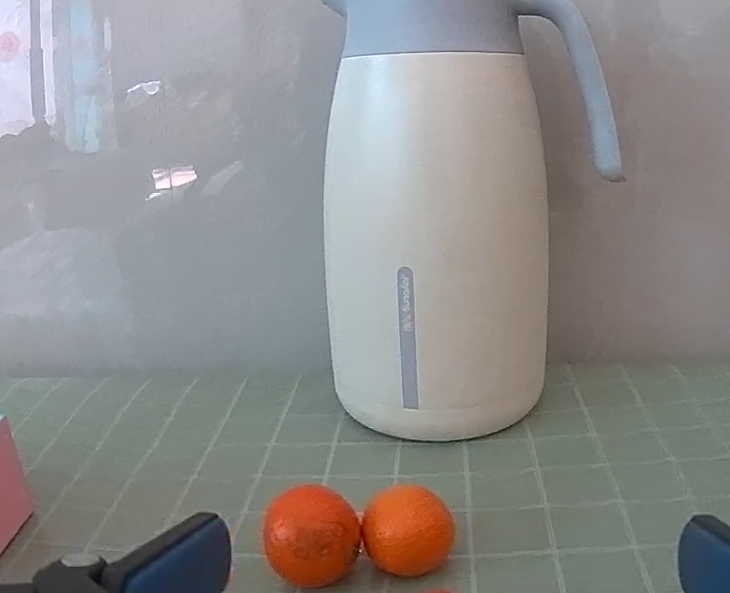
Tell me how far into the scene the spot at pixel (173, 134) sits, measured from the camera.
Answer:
47.4 centimeters
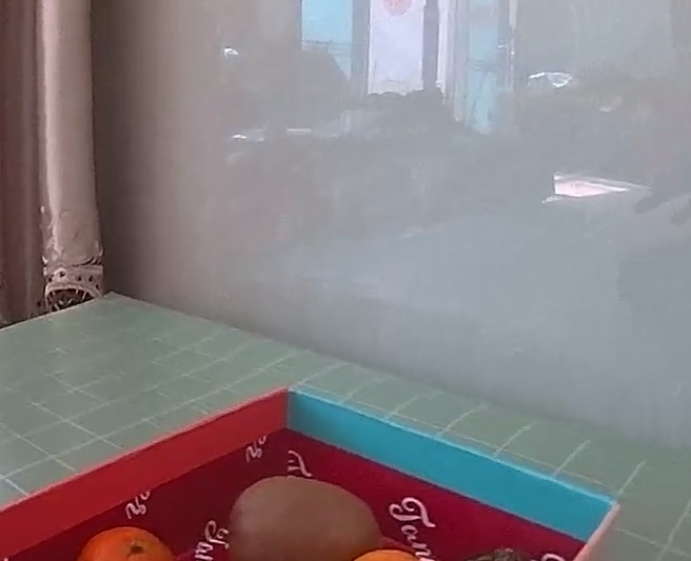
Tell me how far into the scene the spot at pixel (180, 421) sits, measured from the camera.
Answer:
45.2 centimeters
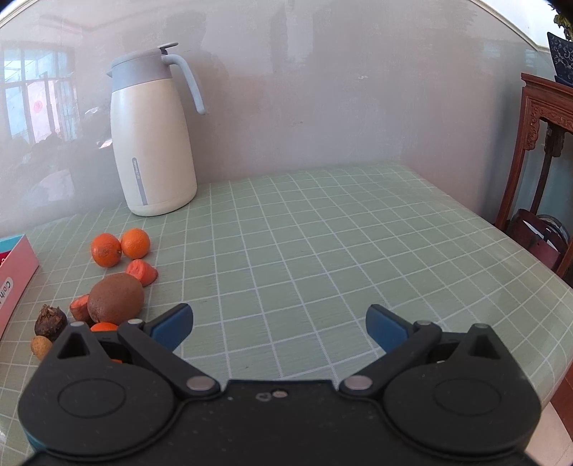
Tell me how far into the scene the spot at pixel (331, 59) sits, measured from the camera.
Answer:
42.6 centimeters
